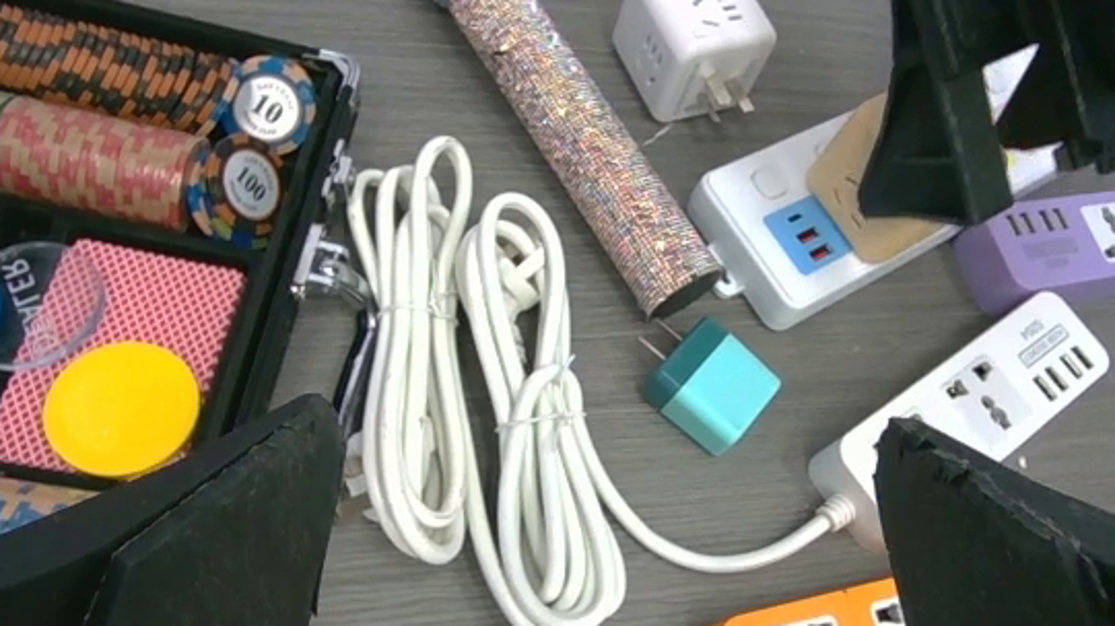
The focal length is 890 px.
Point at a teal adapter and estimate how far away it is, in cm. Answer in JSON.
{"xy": [714, 386], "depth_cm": 37.2}
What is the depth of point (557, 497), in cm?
33.0
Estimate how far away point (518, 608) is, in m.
0.32
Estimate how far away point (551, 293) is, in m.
0.36
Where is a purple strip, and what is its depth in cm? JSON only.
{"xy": [1095, 237], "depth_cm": 45.8}
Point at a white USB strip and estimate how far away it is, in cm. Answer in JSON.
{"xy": [992, 396], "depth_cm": 40.0}
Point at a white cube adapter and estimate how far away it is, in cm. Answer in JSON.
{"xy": [693, 36], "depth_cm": 41.2}
